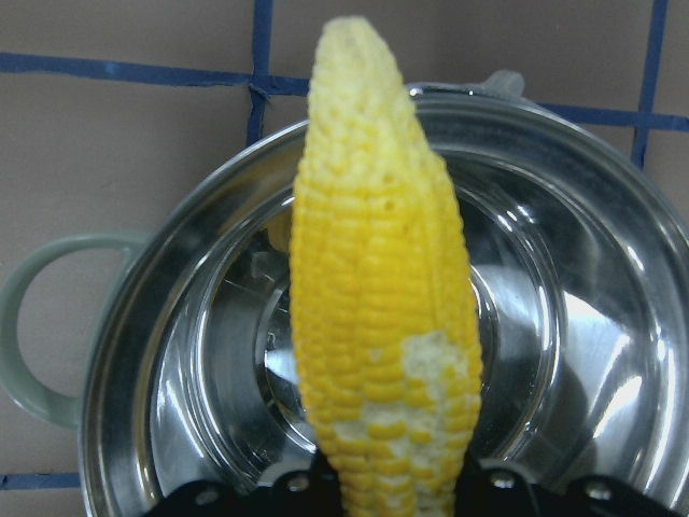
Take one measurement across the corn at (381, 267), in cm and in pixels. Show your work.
Actual span ≈ 4.3 cm
Edges: (291, 278), (468, 258)
Apparent span = √((468 - 291)² + (278 - 258)²) = 178 px
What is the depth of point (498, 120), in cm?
16.9
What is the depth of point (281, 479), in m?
0.12
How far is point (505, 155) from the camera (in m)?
0.18
